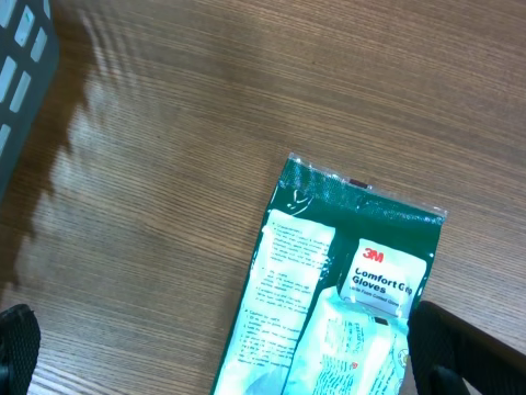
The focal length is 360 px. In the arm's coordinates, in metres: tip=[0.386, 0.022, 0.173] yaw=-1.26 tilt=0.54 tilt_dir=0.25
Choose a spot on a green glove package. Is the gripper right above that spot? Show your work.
Green glove package: at (344, 254)
Where the gripper would land: (214, 261)
Offset right in the image ≈ 0.099 m
Offset up in the image ≈ 0.007 m
Image right, in the arm's axes = (cos(yaw), sin(yaw)) = (cos(-1.26), sin(-1.26)) = (0.306, -0.952)
Image up, in the arm's axes = (-sin(yaw), cos(yaw)) = (0.952, 0.306)
Move = offset right * image right + offset up * image up = 0.099 * (0.306, -0.952) + 0.007 * (0.952, 0.306) = (0.037, -0.092) m
Goal = tip + move = (0.386, 0.022) + (0.037, -0.092) = (0.423, -0.070) m
Length of the move = sqrt(0.037^2 + (-0.092)^2) = 0.099 m
Lined up (within 0.02 m)? 0.099 >= 0.02, so no
